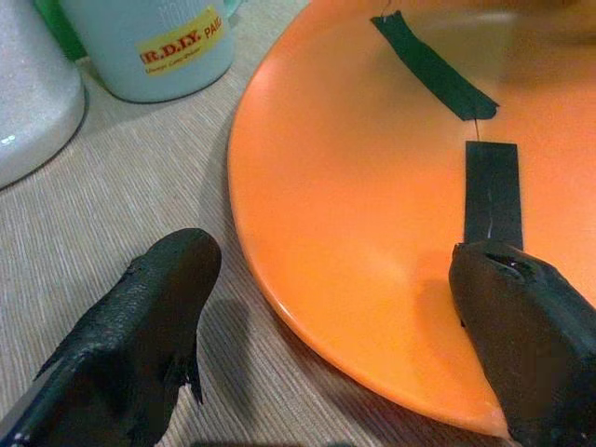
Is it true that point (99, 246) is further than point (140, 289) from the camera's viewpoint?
Yes

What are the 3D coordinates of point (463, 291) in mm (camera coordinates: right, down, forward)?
(40, 17, 93)

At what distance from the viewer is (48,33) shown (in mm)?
180

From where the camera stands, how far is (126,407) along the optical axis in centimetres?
6.2

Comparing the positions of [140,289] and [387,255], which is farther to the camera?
[387,255]

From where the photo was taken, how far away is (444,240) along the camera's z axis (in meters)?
0.12

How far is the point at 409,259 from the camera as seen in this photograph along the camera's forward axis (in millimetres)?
119

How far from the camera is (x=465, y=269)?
9.2 cm

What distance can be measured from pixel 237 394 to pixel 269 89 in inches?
4.82

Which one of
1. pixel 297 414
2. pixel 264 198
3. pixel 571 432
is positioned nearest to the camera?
pixel 571 432

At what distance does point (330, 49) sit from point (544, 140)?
0.340ft

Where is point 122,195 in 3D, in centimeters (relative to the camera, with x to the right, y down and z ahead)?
(-7.7, -1.2, 16.3)

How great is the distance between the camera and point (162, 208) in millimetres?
156

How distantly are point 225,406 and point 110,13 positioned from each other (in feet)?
0.56

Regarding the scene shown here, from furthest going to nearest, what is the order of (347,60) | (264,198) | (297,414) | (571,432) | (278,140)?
(347,60) → (278,140) → (264,198) → (297,414) → (571,432)

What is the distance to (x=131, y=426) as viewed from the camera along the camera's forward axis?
0.06 metres

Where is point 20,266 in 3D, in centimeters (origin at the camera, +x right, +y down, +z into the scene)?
(-10.7, 1.7, 14.5)

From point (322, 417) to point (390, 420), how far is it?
0.02 m

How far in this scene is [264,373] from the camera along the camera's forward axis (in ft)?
0.36

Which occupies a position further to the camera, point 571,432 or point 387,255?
point 387,255

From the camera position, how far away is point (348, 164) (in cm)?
14.7

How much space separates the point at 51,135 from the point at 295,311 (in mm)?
152

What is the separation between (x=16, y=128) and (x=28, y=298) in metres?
0.08
